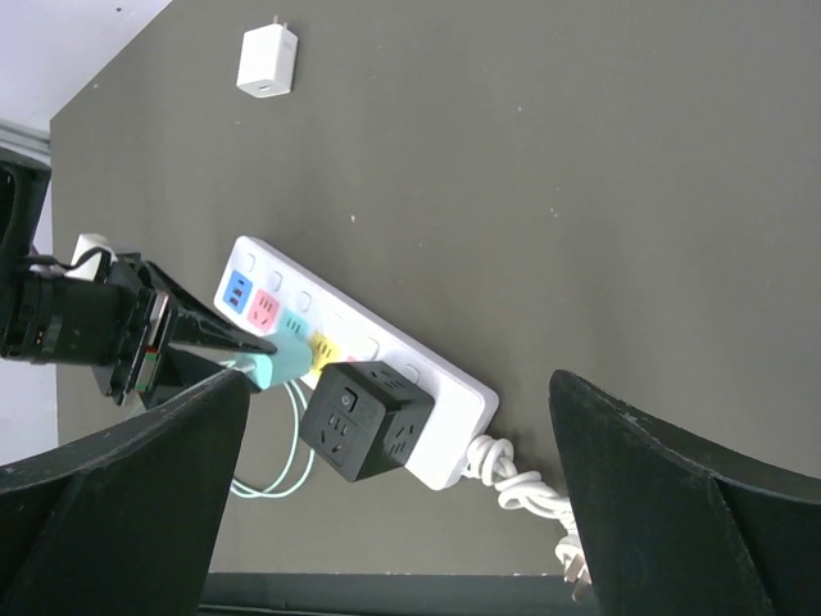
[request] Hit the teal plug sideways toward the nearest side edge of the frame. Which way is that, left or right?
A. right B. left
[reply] B.
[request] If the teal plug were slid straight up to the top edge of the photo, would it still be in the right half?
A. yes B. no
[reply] B.
